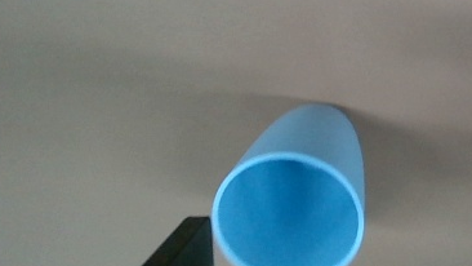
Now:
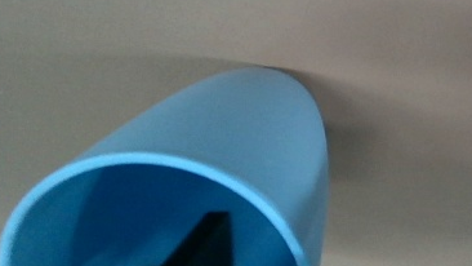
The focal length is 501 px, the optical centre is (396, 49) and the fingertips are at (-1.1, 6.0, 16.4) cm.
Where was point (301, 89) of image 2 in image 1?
[347, 121]
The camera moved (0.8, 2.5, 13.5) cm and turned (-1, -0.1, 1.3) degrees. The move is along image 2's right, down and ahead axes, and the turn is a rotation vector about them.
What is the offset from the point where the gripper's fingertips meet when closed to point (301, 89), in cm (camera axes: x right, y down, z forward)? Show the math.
Same point in image 1: (347, 121)
Lens distortion: small
Corrected for the turn = (347, 121) rotated by (1, 0.1, -1.3) degrees = (350, 113)
Shift in x = 350 - 301 = 49 px
Pixels from centre = 350 - 396 = -46 px
Depth = (focal length × move right - pixels from centre × move ahead) / shift = (501 × 0.8 - (-46) × 13.5) / 49 = (400.8 - (-621)) / 49 = 1021.8 / 49 = 20.9 cm
Right of the camera = (x - centre x) × depth / focal length = (301 - 396) × 20.9 / 501 = -4.0 cm
Down from the camera = (y - centre y) × depth / focal length = (89 - 49) × 20.9 / 501 = 1.7 cm
Offset = (right, down, depth) - fingertips = (-4.0, 1.7, 20.9) - (-1.1, 6.0, 16.4) = (-2.9, -4.3, 4.5) cm
Would closing now pinch that exact spot? no
